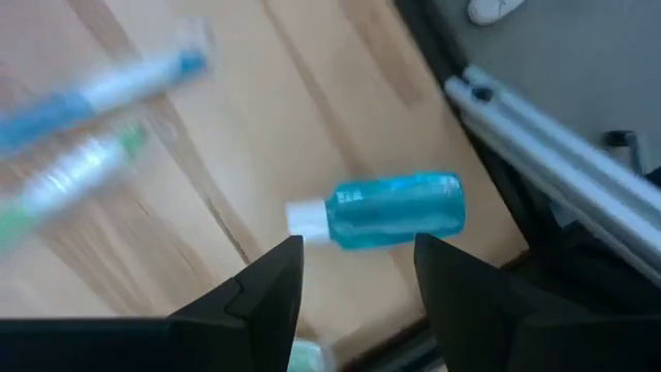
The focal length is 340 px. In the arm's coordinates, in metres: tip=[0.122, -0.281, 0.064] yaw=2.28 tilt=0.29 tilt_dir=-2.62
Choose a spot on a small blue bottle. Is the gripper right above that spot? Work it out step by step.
Small blue bottle: at (375, 213)
Spot straight below the gripper: (347, 220)
Gap right in the image: about 0.014 m
Gap up in the image: about 0.004 m
Image right, in the arm's axes = (cos(yaw), sin(yaw)) = (cos(2.28), sin(2.28)) = (-0.651, 0.759)
Image up, in the arm's axes = (-sin(yaw), cos(yaw)) = (-0.759, -0.651)
Move = gap right * image right + gap up * image up = 0.014 * (-0.651, 0.759) + 0.004 * (-0.759, -0.651) = (-0.012, 0.008) m
New position = tip + move = (0.122, -0.281) + (-0.012, 0.008) = (0.110, -0.273) m
Length of the move = sqrt((-0.012)^2 + 0.008^2) = 0.014 m
Lined up (within 0.02 m)? 0.014 < 0.02, so yes
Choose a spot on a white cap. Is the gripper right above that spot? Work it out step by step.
White cap: at (306, 212)
Spot straight below the gripper: (347, 220)
Gap right in the image: about -0.021 m
Gap up in the image: about 0.003 m
Image right, in the arm's axes = (cos(yaw), sin(yaw)) = (cos(2.28), sin(2.28)) = (-0.651, 0.759)
Image up, in the arm's axes = (-sin(yaw), cos(yaw)) = (-0.759, -0.651)
Move = gap right * image right + gap up * image up = -0.021 * (-0.651, 0.759) + 0.003 * (-0.759, -0.651) = (0.011, -0.018) m
New position = tip + move = (0.122, -0.281) + (0.011, -0.018) = (0.133, -0.299) m
Length of the move = sqrt(0.011^2 + (-0.018)^2) = 0.021 m
Lined up (within 0.02 m)? 0.021 >= 0.02, so no
